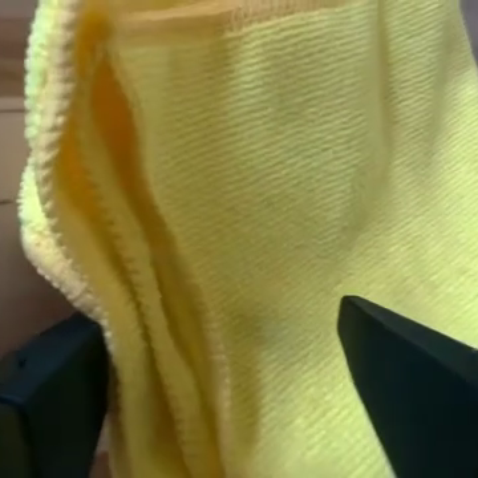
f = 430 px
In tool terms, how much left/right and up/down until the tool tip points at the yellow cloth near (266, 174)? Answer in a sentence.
Along its own axes, the gripper should go toward the yellow cloth by 1.0 centimeters right and 3.1 centimeters up.

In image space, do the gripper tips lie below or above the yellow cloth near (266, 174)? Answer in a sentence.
The gripper tips appear below the yellow cloth near (266, 174) in the photo.

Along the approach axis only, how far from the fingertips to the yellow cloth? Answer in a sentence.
Along the gripper's pointing direction, the yellow cloth lies ahead of the fingertips by 3.0 centimeters.

